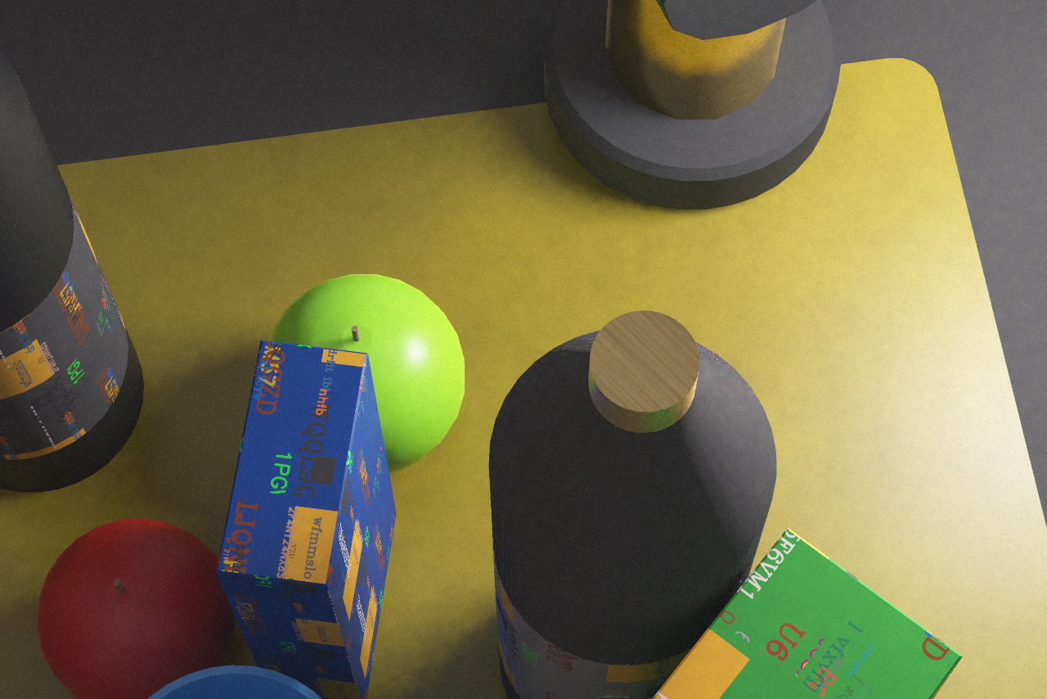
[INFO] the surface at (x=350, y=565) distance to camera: 777 millimeters.
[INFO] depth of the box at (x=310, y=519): 730 millimeters.
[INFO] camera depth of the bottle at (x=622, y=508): 635 millimeters.
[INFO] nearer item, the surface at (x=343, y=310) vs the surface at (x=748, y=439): The surface at (x=748, y=439).
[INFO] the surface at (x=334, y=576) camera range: 738 millimeters.
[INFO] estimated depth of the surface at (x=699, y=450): 630 millimeters.
